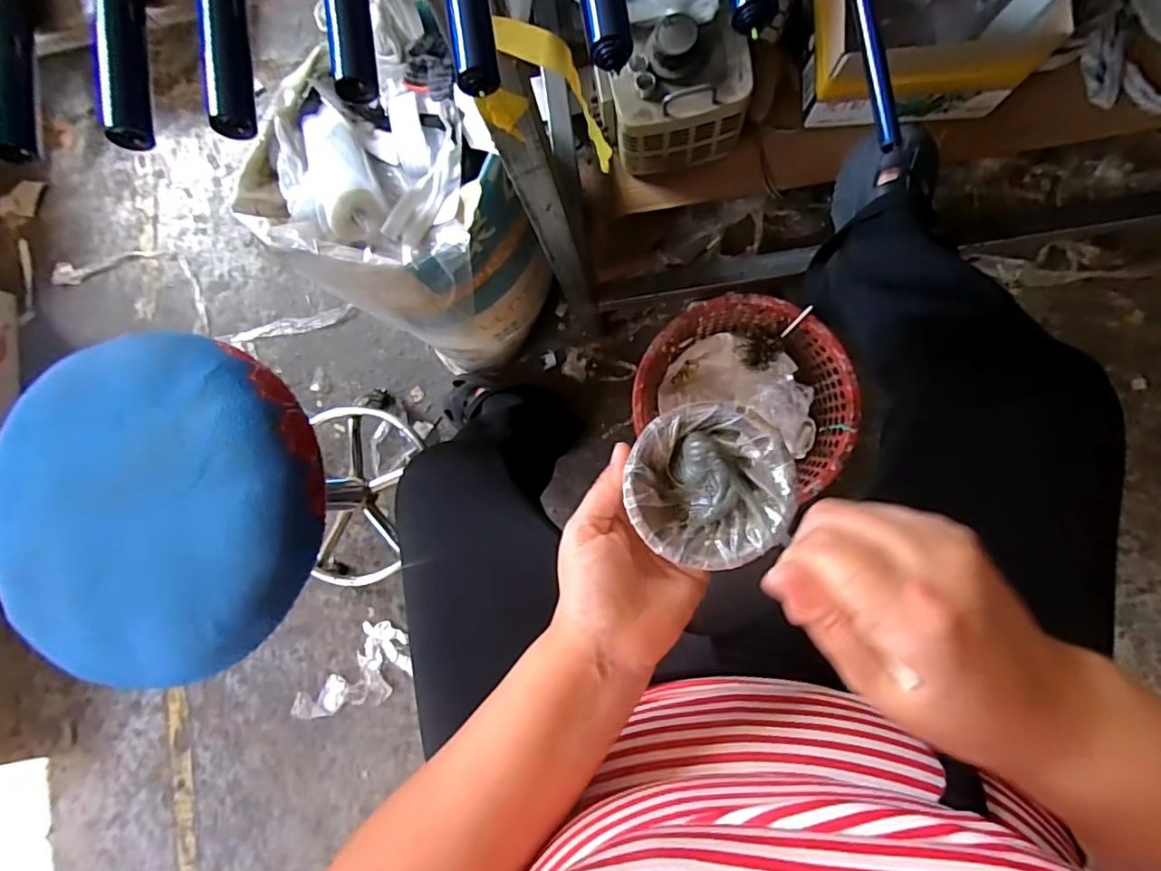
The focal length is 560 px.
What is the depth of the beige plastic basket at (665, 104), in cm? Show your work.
Opposite edges: (678, 14), (678, 171)
Physical span ≈ 22.9 cm
Span in pixels = 171 - 14 = 157 px
Depth = focal length × physical span / span in pixels = 560 × 22.9 / 157 = 81.7 cm
